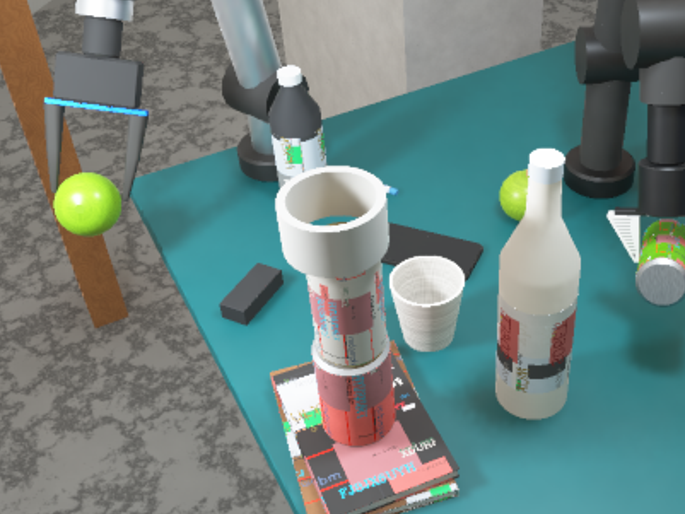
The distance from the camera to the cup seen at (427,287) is 102.7 centimetres.
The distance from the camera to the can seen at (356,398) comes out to 83.7 centimetres.
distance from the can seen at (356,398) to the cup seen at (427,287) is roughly 23.0 centimetres
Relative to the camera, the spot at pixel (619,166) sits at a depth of 119.0 centimetres.
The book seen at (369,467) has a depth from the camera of 86.7 centimetres.
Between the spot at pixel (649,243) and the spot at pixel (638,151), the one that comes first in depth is the spot at pixel (649,243).
